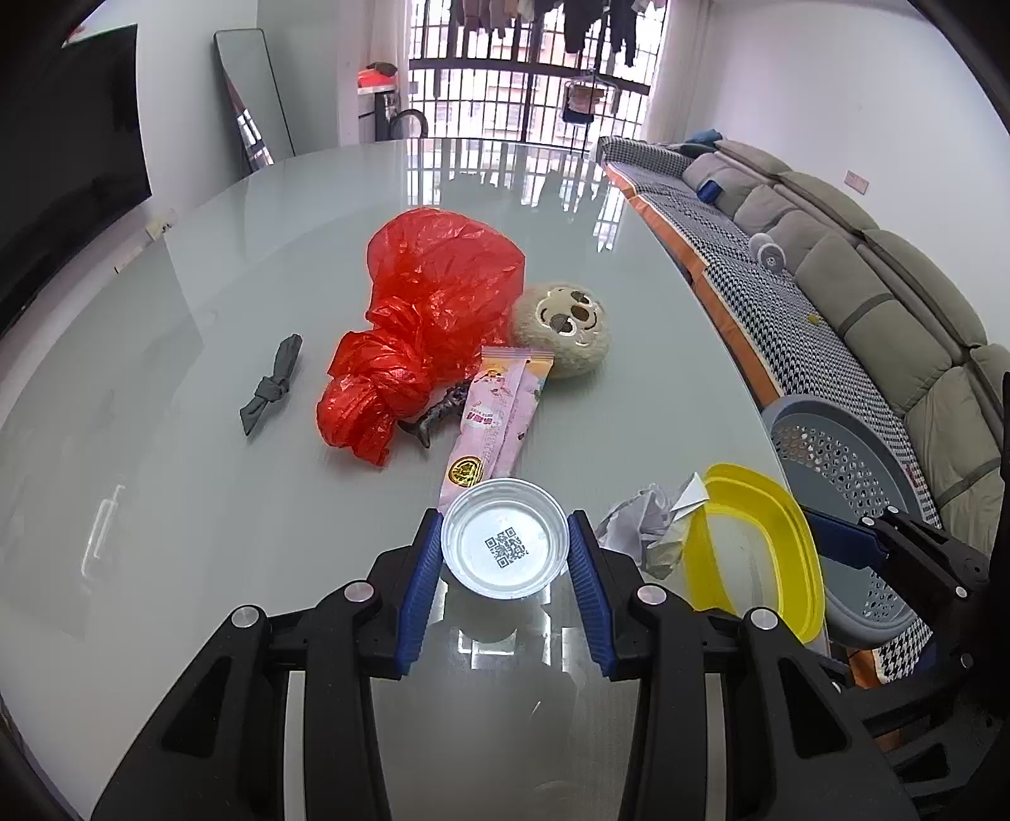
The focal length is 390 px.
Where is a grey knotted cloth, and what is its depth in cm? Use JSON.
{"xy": [272, 385], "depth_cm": 20.0}
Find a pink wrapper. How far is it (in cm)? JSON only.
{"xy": [498, 416], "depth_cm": 18.1}
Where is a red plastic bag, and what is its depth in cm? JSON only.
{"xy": [429, 315], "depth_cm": 19.9}
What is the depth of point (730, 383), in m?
0.270
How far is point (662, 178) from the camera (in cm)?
201.2
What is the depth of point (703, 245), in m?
1.217
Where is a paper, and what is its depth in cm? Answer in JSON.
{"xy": [643, 524], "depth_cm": 11.9}
